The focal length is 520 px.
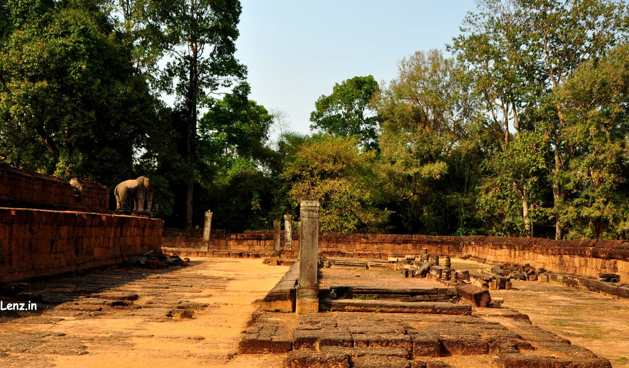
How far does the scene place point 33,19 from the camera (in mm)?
21990

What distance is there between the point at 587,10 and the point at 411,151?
36.3 ft

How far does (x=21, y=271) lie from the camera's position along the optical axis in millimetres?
9348

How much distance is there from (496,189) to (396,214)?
789 centimetres

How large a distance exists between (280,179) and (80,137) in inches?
499

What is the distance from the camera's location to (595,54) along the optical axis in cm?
2420

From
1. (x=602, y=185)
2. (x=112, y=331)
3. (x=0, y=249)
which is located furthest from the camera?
(x=602, y=185)

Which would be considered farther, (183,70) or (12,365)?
(183,70)

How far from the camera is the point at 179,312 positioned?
25.9 ft

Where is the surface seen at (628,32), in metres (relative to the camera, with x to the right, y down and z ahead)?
(13.53, -6.51, 22.82)

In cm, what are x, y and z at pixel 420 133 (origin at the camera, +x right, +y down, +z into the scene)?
(610, -292, 3023)

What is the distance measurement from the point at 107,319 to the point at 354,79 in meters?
35.5

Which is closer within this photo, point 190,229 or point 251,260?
point 251,260

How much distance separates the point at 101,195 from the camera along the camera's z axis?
1737 cm

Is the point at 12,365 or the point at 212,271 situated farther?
the point at 212,271

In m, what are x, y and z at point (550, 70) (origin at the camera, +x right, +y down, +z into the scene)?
(11.26, -5.42, 25.21)

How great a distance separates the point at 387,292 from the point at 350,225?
18.8 metres

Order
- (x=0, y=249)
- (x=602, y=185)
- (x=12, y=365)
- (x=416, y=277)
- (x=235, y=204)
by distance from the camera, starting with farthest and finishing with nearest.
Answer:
(x=235, y=204)
(x=602, y=185)
(x=416, y=277)
(x=0, y=249)
(x=12, y=365)

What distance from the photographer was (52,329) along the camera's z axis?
20.9 feet

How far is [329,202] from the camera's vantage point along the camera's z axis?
92.0 feet

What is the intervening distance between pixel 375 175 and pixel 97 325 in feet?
81.8

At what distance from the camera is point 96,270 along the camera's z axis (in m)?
12.8

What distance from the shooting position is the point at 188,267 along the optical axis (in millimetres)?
16741
